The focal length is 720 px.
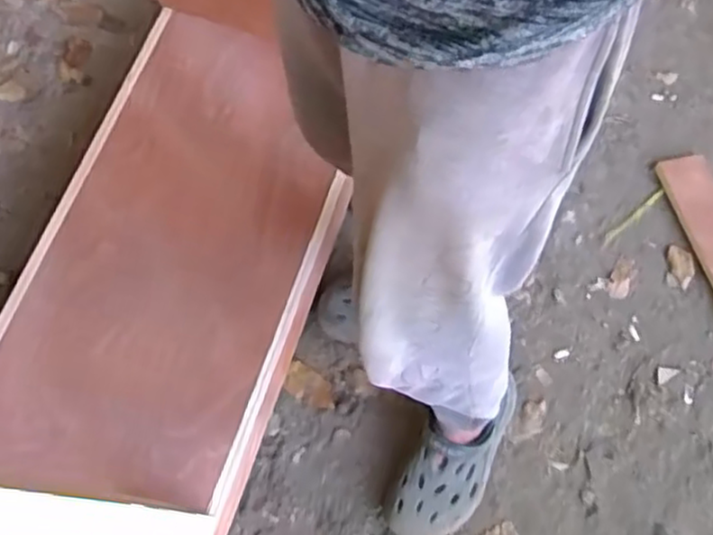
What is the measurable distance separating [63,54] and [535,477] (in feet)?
3.857

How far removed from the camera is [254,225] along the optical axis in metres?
1.142

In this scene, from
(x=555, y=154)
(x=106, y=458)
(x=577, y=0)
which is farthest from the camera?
(x=106, y=458)

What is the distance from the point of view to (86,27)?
1488mm

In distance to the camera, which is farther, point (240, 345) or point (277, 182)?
point (277, 182)

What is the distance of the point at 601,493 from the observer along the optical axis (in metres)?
1.071

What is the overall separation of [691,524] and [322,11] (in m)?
0.944

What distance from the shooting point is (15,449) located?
3.293 ft

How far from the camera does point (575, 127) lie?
43.9 centimetres

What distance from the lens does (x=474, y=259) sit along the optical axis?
0.546 m

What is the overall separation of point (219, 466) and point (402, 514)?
10.52 inches

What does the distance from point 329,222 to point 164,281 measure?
263 mm

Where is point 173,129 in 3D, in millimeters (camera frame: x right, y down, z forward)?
(-296, -226, 1213)

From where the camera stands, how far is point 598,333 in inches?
46.99

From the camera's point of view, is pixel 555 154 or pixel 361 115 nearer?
pixel 555 154

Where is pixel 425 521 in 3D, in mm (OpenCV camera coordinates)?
(100, 364, 1029)

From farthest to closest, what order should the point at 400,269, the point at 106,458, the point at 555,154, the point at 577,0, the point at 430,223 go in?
the point at 106,458 → the point at 400,269 → the point at 430,223 → the point at 555,154 → the point at 577,0

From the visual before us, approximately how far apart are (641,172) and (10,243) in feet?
3.785

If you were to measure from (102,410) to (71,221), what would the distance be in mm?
306

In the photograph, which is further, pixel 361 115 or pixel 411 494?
pixel 411 494

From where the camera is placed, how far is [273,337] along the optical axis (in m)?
1.069

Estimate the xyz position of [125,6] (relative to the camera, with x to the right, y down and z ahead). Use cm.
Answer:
(-47.0, -53.7, 153.5)

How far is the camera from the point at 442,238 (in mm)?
523
